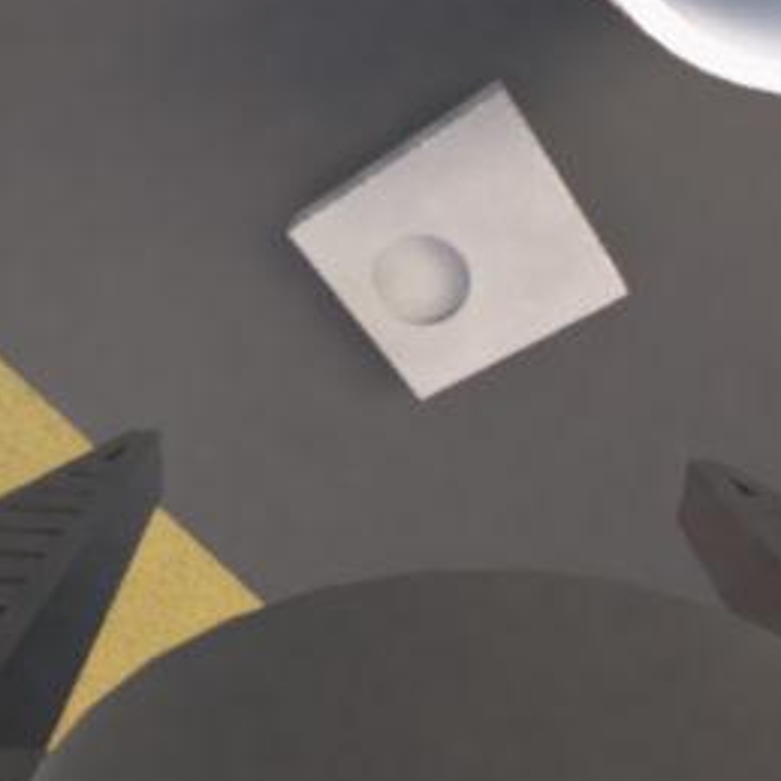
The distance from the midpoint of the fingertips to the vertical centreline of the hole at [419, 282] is 11 mm.
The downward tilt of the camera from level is 55°.
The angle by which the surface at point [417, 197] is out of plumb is 90°.
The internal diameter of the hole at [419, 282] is 27 mm.
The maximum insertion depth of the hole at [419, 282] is 5 mm.
